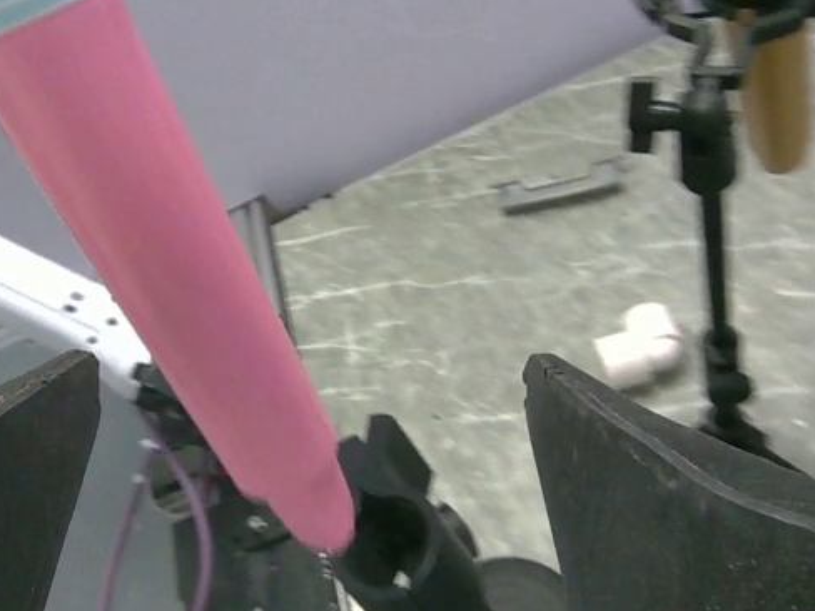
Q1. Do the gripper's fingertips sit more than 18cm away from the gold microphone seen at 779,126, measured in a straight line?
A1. yes

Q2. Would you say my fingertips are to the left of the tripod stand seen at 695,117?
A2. yes

